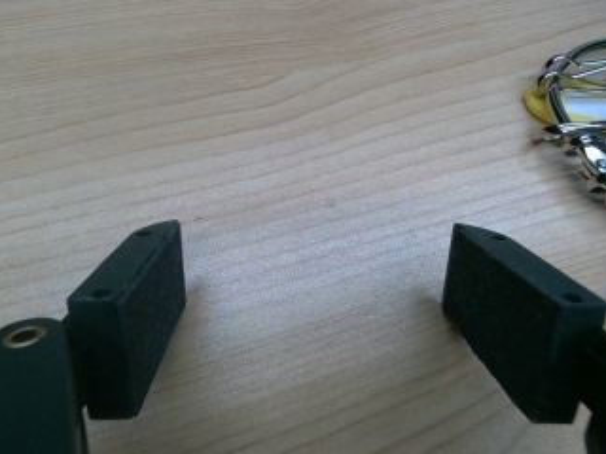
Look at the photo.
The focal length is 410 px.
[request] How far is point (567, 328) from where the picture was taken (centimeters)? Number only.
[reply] 6.4
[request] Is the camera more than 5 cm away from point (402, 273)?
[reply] Yes
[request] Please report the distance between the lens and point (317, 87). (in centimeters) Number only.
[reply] 14.5
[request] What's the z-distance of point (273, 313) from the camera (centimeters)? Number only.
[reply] 10.4
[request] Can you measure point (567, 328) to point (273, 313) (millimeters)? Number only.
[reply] 62
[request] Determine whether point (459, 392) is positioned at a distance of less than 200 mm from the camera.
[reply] Yes
